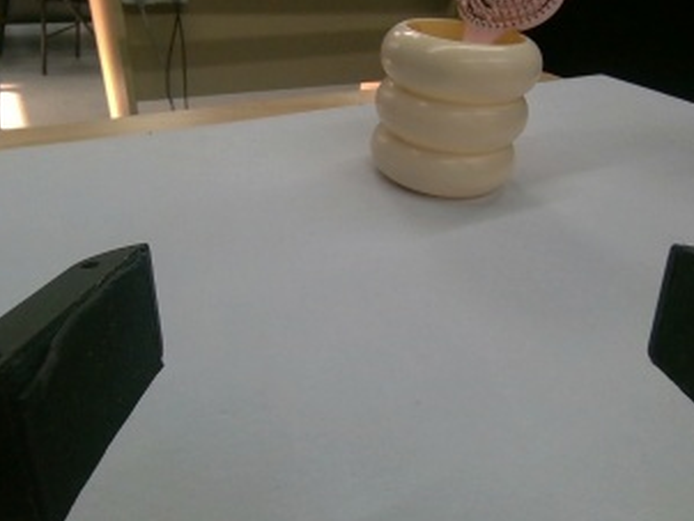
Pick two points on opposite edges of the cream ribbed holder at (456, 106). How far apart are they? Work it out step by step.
Actual size ≈ 10.0 cm
Edge pixels: (374, 94), (526, 123)
Size in the image = √((526 - 374)² + (123 - 94)²) = 155 px
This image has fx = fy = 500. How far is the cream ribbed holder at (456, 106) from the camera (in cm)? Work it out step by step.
Depth = focal length · actual size / size in the image = 500 · 10.0 / 155 = 32.3 cm
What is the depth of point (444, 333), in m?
0.229
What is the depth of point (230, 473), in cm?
16.5
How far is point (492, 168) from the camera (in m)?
0.328
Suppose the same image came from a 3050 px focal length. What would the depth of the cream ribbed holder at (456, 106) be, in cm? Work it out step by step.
Depth = focal length · actual size / size in the image = 3050 · 10.0 / 155 = 196.8 cm
